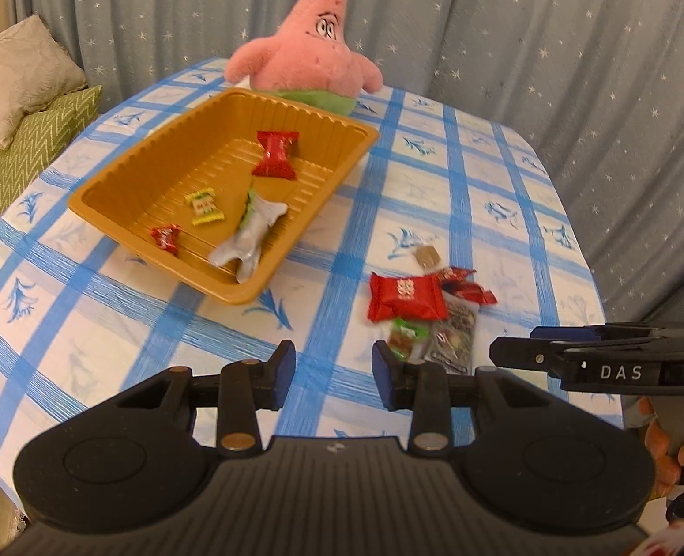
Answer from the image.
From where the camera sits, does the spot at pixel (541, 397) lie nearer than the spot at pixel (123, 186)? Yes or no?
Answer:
Yes
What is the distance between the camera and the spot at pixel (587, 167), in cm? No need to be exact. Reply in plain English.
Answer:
The camera sees the spot at pixel (587, 167) at a depth of 71cm.
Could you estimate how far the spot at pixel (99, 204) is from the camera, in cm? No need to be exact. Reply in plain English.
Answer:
Measured from the camera, the spot at pixel (99, 204) is 24cm away.
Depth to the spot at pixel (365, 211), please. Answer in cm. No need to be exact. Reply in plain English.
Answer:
The distance from the camera to the spot at pixel (365, 211) is 36cm.
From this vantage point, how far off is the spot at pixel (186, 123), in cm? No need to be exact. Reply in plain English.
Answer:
From the viewpoint of this photo, the spot at pixel (186, 123) is 31cm away.
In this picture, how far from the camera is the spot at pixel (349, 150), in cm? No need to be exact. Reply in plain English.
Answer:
The distance between the lens and the spot at pixel (349, 150) is 37cm.
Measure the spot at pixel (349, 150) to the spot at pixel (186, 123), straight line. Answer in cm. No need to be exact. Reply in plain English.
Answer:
distance from the spot at pixel (349, 150) to the spot at pixel (186, 123) is roughly 19cm
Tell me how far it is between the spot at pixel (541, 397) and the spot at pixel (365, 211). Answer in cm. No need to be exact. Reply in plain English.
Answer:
The segment joining the spot at pixel (541, 397) and the spot at pixel (365, 211) has a length of 31cm.
